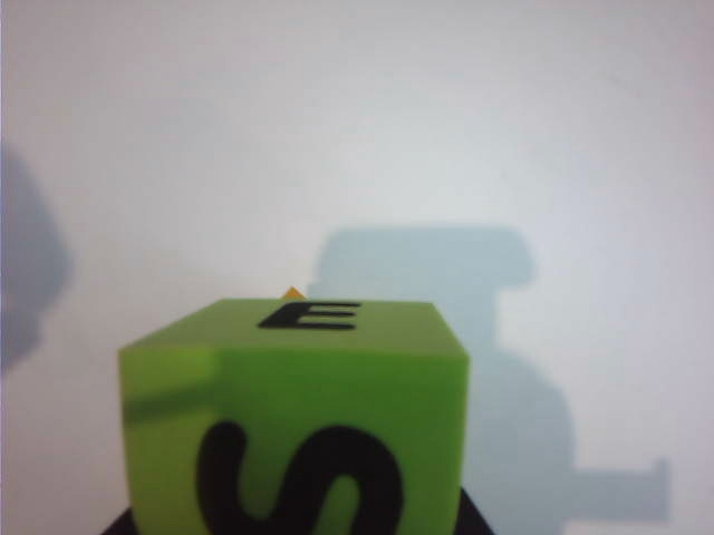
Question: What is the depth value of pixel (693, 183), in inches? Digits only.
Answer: 8.3

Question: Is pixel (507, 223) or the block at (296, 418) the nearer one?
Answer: block at (296, 418)

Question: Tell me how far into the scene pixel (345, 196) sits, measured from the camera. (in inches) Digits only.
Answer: 8.7

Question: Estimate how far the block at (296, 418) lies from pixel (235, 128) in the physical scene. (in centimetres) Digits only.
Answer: 18.6

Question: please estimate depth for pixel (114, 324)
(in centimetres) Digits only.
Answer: 21.6

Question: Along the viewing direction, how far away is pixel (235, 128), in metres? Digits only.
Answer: 0.234

